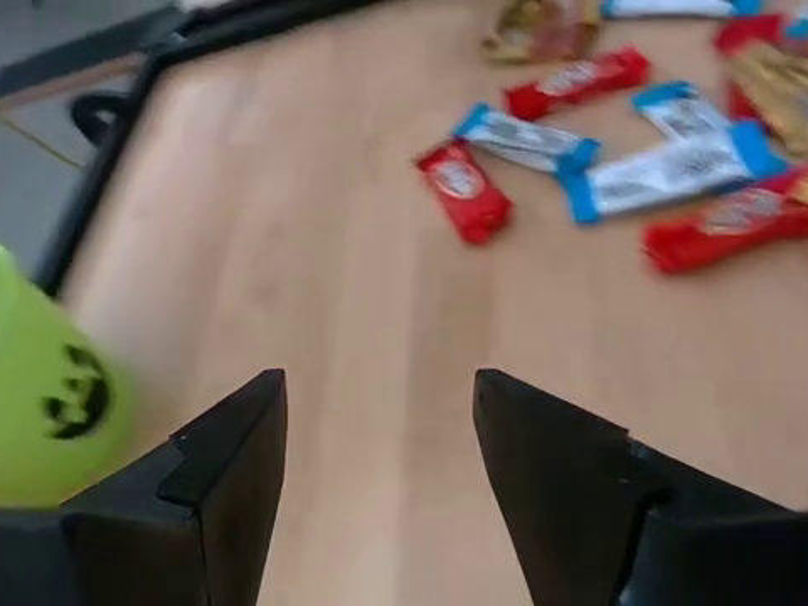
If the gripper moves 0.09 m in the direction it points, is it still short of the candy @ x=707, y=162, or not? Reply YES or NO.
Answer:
YES
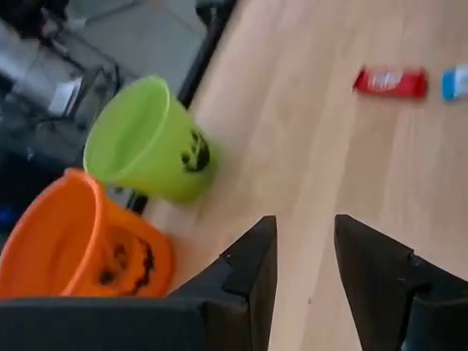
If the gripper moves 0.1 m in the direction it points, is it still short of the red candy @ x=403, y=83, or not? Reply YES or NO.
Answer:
YES
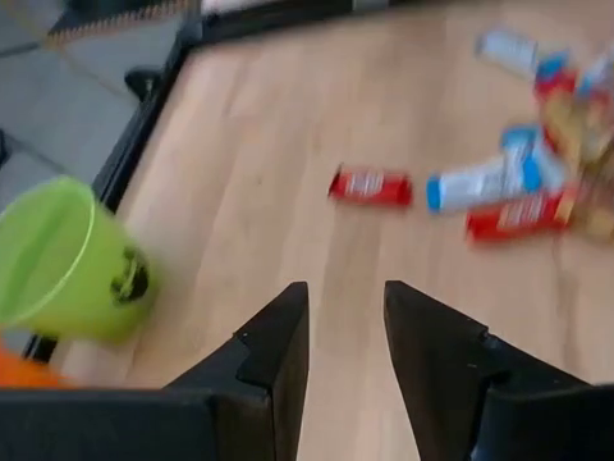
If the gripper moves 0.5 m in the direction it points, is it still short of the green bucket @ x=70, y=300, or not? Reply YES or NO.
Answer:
NO
